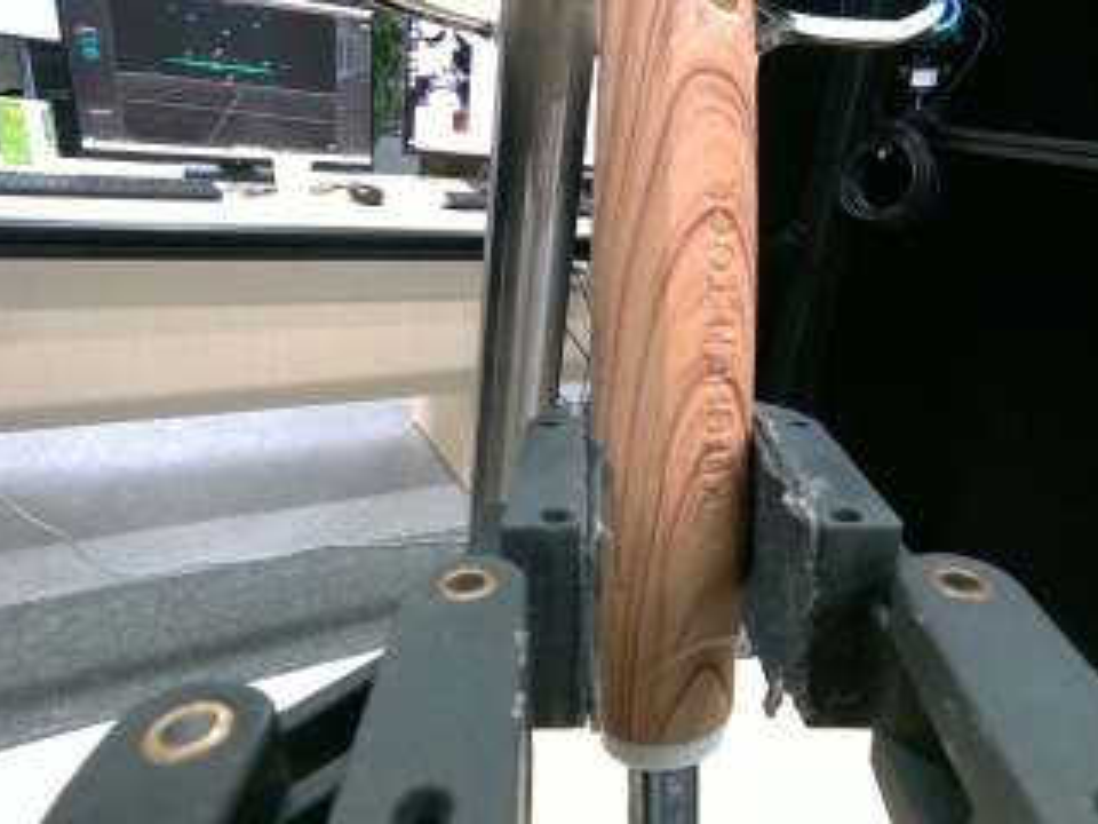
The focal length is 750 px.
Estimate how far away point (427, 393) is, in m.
1.746
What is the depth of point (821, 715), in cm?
8.1
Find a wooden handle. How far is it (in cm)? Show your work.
Location: (670, 362)
Opposite edges: (591, 384), (753, 384)
Size in the image = 753 - 591 = 162 px
Real size: about 2.1 cm
Distance from the camera = focal length * real size / size in the image = 750 * 2.1 / 162 = 9.7 cm
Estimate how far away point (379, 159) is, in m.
1.908
